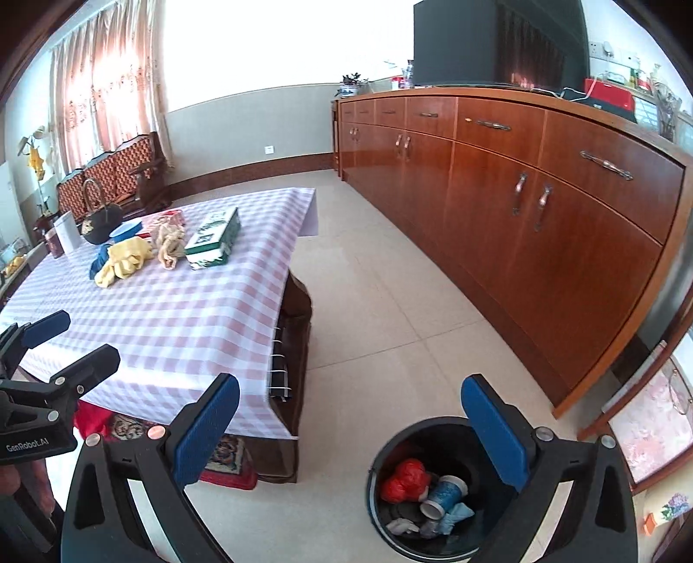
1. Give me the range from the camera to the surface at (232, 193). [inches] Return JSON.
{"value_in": 86.4}
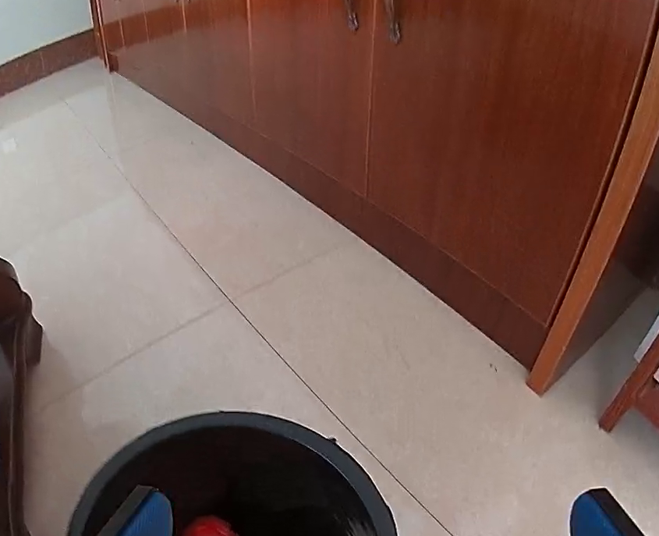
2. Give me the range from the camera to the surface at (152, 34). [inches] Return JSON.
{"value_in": 55.1}
